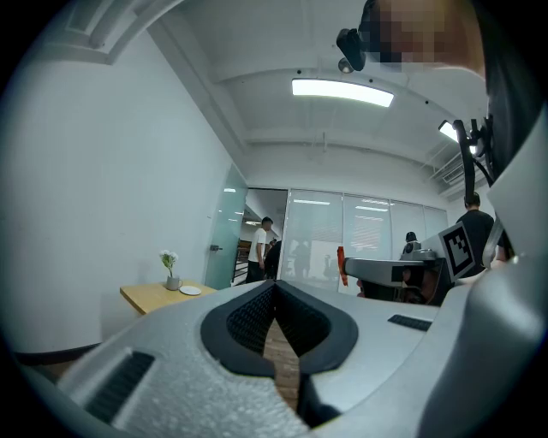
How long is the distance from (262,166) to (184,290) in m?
2.669

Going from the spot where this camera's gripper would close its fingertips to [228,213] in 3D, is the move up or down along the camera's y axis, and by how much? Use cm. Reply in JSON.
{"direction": "up", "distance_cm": 12.4}

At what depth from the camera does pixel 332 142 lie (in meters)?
2.309

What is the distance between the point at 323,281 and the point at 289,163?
2.487m

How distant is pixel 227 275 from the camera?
207.7cm

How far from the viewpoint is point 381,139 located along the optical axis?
207.7 centimetres

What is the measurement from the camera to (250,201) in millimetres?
3265

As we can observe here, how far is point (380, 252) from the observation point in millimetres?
2040

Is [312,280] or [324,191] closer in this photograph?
[312,280]

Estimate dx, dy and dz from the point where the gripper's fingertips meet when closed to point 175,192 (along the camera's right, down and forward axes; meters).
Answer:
(-1.002, -0.303, 0.991)

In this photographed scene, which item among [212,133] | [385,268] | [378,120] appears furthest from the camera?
[378,120]

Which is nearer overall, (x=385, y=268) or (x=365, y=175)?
(x=385, y=268)

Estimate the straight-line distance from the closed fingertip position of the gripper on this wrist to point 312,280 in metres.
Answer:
2.390

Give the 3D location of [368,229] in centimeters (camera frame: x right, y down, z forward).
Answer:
(181.9, 23.4, 218.2)

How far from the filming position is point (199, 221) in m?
1.487

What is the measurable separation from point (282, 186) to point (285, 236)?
1033 millimetres

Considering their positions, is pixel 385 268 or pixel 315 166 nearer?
pixel 385 268

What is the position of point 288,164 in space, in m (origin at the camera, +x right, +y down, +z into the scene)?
(0.309, -1.170, 2.708)

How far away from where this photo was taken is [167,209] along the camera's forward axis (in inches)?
40.31

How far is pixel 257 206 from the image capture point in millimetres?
3644

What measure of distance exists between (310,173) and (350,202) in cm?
102.2

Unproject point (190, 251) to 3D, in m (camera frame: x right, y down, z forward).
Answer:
(-1.010, 0.412, 1.359)

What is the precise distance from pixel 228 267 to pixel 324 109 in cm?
327.5

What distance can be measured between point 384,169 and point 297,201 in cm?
226.6

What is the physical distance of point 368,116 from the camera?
66.59 inches

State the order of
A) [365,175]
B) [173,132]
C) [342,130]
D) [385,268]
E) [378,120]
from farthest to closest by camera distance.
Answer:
[365,175] > [342,130] > [378,120] > [173,132] > [385,268]

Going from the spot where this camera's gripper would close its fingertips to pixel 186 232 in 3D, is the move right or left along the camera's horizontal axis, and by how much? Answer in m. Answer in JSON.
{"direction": "left", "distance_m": 1.010}
